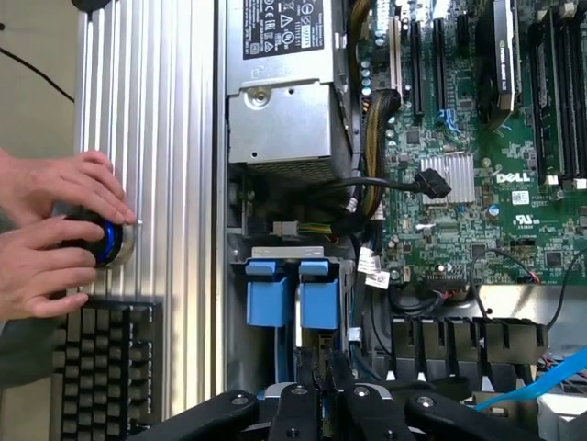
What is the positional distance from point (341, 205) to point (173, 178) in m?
0.205

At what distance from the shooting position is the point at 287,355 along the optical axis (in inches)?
9.41

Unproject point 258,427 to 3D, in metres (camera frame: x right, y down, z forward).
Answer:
(-0.009, 0.052, 0.093)

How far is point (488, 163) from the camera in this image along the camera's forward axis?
32.1 cm

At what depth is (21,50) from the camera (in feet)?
4.849

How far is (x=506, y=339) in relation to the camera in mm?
243

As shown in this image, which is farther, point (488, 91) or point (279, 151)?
point (488, 91)

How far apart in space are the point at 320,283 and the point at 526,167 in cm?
23.2

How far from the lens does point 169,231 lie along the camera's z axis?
419 mm

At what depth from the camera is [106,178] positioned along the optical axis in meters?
0.397

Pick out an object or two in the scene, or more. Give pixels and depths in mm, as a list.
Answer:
- keyboard [102,363]: 382 mm
- disk [275,294]: 218 mm

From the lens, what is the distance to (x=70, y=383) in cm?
39.2

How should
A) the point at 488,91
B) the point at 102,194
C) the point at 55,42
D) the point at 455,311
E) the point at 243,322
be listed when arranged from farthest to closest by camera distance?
the point at 55,42 → the point at 102,194 → the point at 455,311 → the point at 488,91 → the point at 243,322

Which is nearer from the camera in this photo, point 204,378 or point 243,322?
point 243,322

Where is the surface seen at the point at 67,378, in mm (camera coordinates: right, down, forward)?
(-249, 170, 394)

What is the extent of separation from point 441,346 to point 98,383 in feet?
1.141

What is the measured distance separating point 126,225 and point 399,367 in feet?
1.070

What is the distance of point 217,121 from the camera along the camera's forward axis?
219 millimetres
